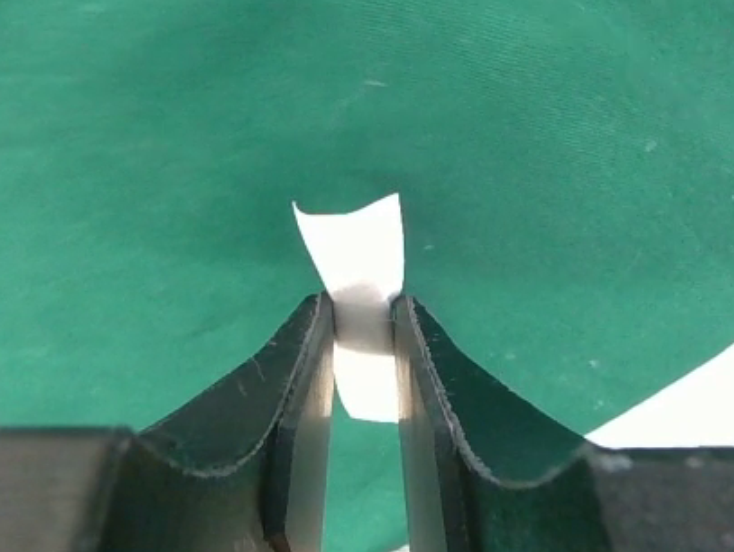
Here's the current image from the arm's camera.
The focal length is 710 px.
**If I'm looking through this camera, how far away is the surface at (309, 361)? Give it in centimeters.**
Close to 10.8 cm.

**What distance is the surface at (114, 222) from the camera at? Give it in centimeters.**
Somewhere near 15.4 cm.

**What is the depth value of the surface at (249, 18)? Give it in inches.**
Roughly 4.9 in.

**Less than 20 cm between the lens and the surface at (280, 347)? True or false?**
true

